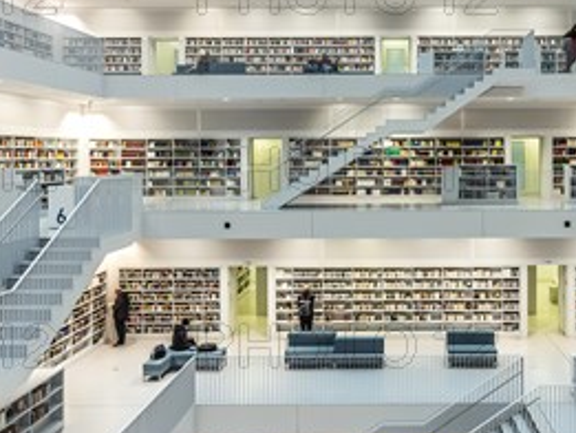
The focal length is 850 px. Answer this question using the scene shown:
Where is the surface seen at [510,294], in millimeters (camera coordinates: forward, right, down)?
(17247, 4643, 1638)

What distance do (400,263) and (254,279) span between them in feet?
13.0

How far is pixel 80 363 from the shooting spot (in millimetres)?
16534

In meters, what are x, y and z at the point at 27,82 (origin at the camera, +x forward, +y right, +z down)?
(14.45, -4.12, -2.14)

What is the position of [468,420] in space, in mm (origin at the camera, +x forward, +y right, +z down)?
(12433, 2705, 3064)

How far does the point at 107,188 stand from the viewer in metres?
13.8

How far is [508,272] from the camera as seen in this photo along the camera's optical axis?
56.4 ft

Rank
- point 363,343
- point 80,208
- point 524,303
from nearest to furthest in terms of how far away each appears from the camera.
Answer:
1. point 80,208
2. point 363,343
3. point 524,303

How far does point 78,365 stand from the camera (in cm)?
1637

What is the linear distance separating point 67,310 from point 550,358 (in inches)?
345

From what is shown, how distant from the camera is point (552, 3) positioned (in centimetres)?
1836

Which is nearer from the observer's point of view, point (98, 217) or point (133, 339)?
point (98, 217)

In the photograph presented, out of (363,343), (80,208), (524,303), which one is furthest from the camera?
(524,303)

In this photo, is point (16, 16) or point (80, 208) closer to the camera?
point (80, 208)

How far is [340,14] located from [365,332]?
281 inches

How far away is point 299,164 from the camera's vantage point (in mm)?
18983

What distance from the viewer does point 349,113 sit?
61.7 feet

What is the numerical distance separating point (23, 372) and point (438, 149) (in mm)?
11416

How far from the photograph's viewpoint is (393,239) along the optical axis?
657 inches

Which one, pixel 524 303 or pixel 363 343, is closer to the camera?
pixel 363 343

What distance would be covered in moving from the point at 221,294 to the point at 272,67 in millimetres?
5319

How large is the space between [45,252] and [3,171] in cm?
141

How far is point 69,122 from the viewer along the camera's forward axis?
1892 centimetres
